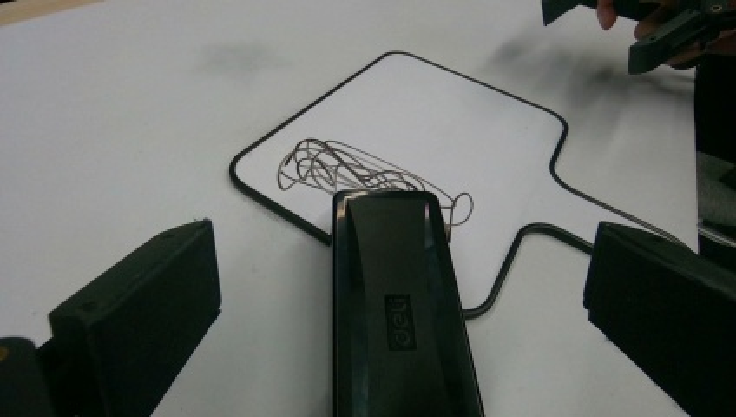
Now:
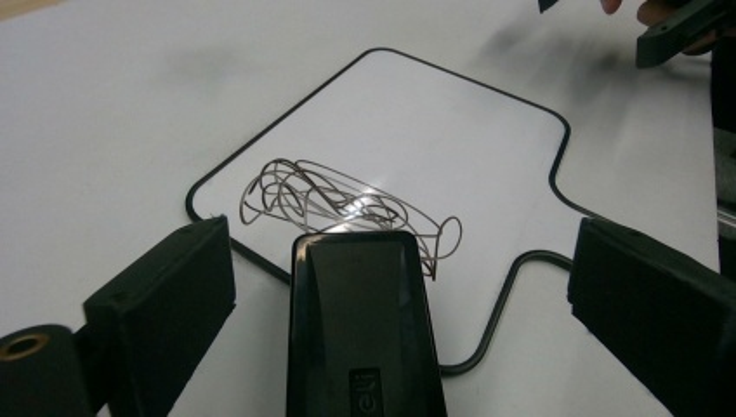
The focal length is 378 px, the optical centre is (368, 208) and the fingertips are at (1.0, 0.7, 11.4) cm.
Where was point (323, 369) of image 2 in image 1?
[362, 293]
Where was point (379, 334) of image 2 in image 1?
[409, 269]
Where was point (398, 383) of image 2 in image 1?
[426, 306]
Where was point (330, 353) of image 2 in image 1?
[368, 281]
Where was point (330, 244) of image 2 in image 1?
[366, 198]
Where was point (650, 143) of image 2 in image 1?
[640, 145]
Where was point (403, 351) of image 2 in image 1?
[429, 282]
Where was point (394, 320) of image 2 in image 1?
[421, 259]
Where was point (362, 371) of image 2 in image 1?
[395, 296]
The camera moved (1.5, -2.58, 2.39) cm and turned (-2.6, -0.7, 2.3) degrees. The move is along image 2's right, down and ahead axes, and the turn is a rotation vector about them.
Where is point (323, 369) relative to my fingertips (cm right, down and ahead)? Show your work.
Match in image 1: (362, 293)
Lens distortion: small
Corrected for the turn = (362, 293) rotated by (2.6, 0.7, -2.3) degrees = (370, 275)
Parallax in y = 275 − 369 = -94 px
Pixels from centre = 275 − 208 = 67 px
Depth = (focal length × move down − pixels from centre × move ahead) / parallax = (378 × (-2.58) − 67 × 2.39) / (-94) = (-975.24 − 160.13) / (-94) = -1135.37 / (-94) = 12.1 cm
Right of the camera = (x − centre x) × depth / focal length = (323 − 368) × 12.1 / 378 = -1.4 cm
Down from the camera = (y − centre y) × depth / focal length = (369 − 208) × 12.1 / 378 = 5.2 cm
From the fingertips = (right, down, depth) − fingertips = (-1.4, 5.2, 12.1) − (1.0, 0.7, 11.4) = (-2.4, 4.5, 0.7) cm
If I closed now, would that point be between the fingertips? no
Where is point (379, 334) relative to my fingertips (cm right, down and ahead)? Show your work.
Match in image 1: (409, 269)
Lens distortion: small
Corrected for the turn = (409, 269) rotated by (2.6, 0.7, -2.3) degrees = (415, 250)
Parallax in y = 250 − 334 = -84 px
Pixels from centre = 250 − 208 = 42 px
Depth = (focal length × move down − pixels from centre × move ahead) / parallax = (378 × (-2.58) − 42 × 2.39) / (-84) = (-975.24 − 100.38) / (-84) = -1075.62 / (-84) = 12.8 cm
Right of the camera = (x − centre x) × depth / focal length = (379 − 368) × 12.8 / 378 = 0.4 cm
Down from the camera = (y − centre y) × depth / focal length = (334 − 208) × 12.8 / 378 = 4.3 cm
From the fingertips = (right, down, depth) − fingertips = (0.4, 4.3, 12.8) − (1.0, 0.7, 11.4) = (-0.6, 3.6, 1.4) cm
If I closed now, would that point be between the fingertips? no
